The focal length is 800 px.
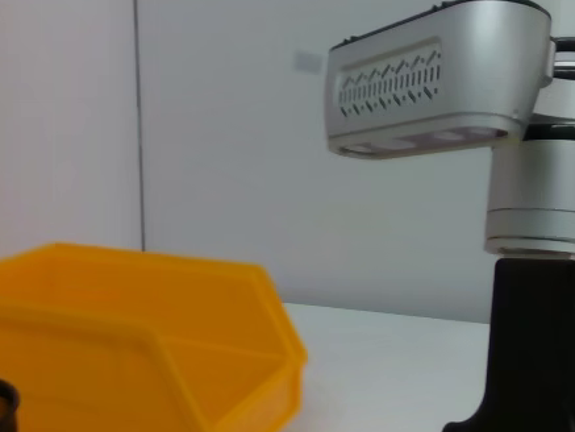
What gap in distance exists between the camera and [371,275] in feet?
2.890

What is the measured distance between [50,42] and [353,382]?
0.414 metres

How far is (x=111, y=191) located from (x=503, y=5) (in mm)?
617

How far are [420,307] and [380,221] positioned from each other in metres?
0.100

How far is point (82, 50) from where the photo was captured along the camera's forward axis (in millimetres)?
797

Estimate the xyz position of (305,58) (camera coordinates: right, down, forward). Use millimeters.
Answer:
(20, -170, 860)

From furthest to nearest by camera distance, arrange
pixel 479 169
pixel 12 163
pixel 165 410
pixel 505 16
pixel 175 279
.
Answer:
pixel 479 169 → pixel 12 163 → pixel 175 279 → pixel 165 410 → pixel 505 16

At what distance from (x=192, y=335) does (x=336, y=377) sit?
0.506 feet

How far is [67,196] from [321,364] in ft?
0.978

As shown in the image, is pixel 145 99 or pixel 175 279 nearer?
pixel 175 279

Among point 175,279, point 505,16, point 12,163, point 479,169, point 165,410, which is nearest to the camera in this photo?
point 505,16

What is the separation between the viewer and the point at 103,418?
466 millimetres

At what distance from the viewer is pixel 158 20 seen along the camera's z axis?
0.893 m

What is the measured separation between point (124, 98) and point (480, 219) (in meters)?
0.408

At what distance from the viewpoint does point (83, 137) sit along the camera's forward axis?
806 millimetres

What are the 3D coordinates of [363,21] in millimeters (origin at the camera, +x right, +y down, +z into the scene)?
(80, -204, 838)

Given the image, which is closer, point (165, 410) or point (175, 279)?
point (165, 410)

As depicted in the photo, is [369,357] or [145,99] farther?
[145,99]

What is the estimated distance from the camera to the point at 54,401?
47.9cm

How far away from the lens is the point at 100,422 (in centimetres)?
46.8

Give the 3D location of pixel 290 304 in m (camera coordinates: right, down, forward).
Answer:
(0.003, 0.096, 0.868)

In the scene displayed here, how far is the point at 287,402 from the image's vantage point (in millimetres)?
533

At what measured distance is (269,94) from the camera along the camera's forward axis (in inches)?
34.51
